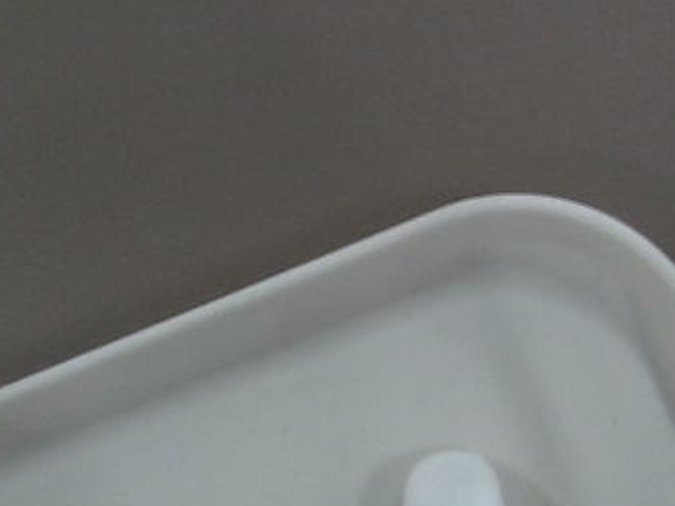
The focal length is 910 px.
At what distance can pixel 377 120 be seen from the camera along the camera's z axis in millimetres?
172

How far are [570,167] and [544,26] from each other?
1.07 inches

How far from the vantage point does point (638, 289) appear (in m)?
0.155

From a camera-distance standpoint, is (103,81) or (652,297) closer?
(652,297)

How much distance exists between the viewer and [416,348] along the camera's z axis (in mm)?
162

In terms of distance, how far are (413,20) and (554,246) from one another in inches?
2.00

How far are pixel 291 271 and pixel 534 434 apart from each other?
0.170ft

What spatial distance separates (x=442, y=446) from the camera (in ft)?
0.521

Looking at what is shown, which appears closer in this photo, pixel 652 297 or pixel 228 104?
pixel 652 297

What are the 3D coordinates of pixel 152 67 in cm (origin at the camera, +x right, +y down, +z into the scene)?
(-3.5, -3.5, 18.0)

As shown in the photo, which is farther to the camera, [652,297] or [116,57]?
[116,57]

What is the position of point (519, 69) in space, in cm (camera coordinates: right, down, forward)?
(3.4, -3.4, 17.1)

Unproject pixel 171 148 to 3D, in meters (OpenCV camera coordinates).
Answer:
(-0.031, -0.019, 0.177)

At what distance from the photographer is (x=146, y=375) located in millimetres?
165

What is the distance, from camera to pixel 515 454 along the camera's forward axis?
157mm

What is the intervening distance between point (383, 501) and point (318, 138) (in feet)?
0.222

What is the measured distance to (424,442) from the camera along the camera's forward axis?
0.159 metres

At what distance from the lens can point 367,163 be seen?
0.171 m

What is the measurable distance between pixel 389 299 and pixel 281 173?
0.032 metres

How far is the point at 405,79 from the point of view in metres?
0.173

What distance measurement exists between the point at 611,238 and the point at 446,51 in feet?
0.154
